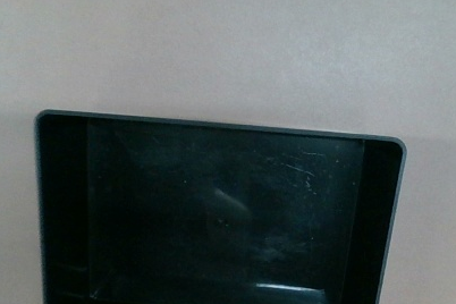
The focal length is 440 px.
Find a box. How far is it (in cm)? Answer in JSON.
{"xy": [216, 245], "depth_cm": 51.5}
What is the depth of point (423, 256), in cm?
50.6
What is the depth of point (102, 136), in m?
0.485
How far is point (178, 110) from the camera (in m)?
0.475
